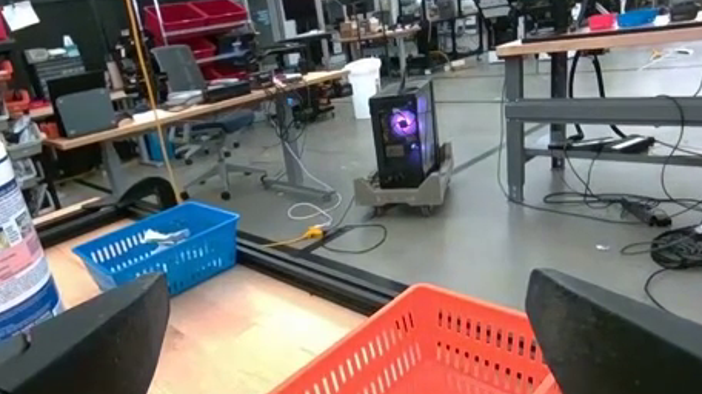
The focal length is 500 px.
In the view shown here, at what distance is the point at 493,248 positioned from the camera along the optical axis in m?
2.129

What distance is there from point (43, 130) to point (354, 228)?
4.774ft

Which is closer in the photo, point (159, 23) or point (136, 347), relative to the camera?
point (136, 347)

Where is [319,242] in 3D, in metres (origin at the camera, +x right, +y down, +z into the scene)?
(-0.158, 0.220, 2.407)

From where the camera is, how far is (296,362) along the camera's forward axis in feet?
1.233

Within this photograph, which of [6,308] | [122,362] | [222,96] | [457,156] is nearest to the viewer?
[122,362]

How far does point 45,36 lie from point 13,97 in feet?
5.712

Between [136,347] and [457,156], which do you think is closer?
[136,347]

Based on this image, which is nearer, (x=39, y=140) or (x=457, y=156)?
(x=39, y=140)

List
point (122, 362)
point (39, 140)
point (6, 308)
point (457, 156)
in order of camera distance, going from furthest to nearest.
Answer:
point (457, 156)
point (39, 140)
point (6, 308)
point (122, 362)

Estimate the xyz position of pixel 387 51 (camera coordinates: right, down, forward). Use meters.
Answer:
(0.316, -1.327, 4.613)

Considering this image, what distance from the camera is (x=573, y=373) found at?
9.5 cm

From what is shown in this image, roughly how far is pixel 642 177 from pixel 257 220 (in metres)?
1.999

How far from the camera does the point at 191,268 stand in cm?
50.2

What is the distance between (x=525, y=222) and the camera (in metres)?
2.326

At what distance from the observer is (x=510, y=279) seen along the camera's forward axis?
1892 mm

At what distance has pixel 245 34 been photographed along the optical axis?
3616 millimetres

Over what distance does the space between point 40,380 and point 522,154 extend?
8.752ft

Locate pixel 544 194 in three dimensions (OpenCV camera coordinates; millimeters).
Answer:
(954, -11, 2590)

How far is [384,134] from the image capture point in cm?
249.5

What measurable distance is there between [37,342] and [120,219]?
0.753 meters

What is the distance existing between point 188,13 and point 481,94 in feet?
7.852

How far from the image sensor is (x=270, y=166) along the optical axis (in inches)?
143.17
